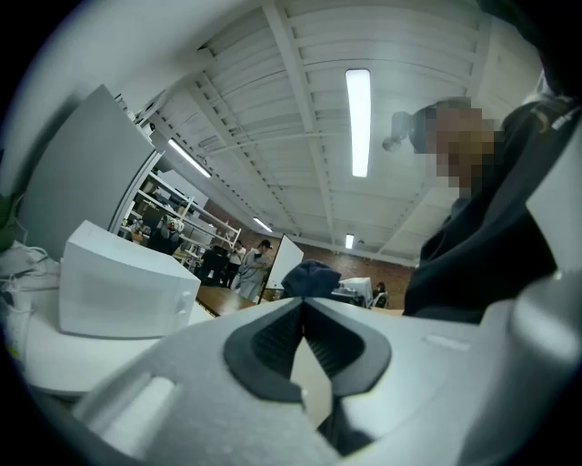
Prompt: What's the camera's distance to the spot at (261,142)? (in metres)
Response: 1.916 m

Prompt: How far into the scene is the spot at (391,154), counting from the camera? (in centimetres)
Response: 141.8 cm

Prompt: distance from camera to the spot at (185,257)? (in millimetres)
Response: 2031 mm

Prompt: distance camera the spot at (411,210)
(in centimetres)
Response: 201.0 cm

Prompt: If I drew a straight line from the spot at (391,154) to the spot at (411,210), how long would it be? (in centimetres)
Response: 120.8 cm

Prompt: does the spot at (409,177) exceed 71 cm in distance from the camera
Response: yes

